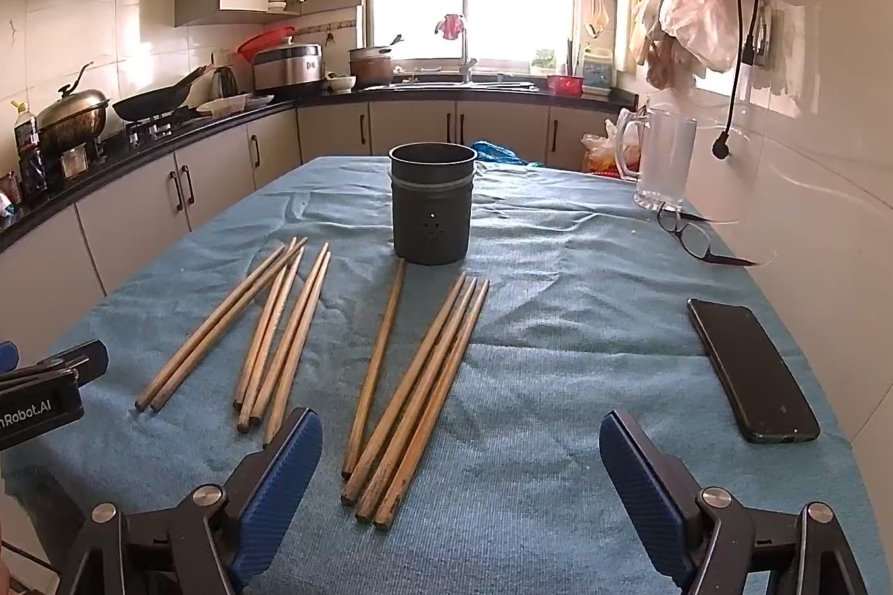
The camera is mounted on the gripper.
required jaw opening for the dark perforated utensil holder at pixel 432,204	73 millimeters
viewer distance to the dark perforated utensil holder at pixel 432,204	347 millimeters
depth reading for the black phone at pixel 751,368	250 millimeters
